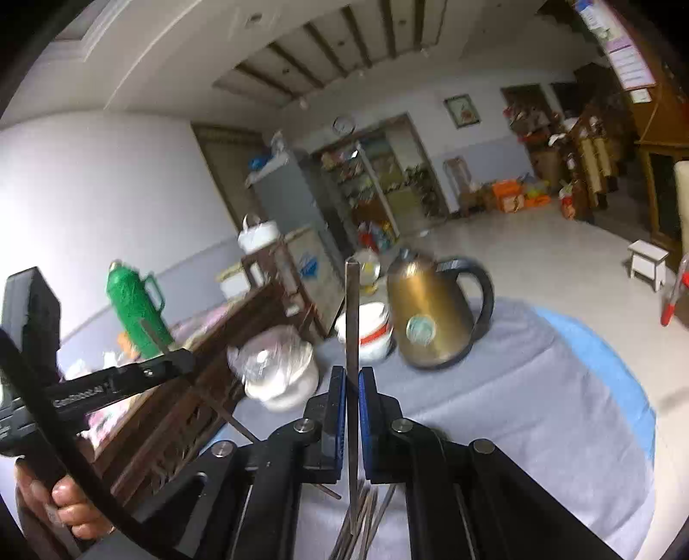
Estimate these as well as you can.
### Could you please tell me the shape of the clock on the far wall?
Round

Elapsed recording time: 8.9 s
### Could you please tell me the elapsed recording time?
8.9 s

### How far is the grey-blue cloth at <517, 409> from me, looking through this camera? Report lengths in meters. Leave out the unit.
0.32

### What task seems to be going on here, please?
A gripper seems to be picking up or placing a chopstick among other thin sticks on a table.

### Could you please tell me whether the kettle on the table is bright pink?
No, the kettle is a gold-brown colour.

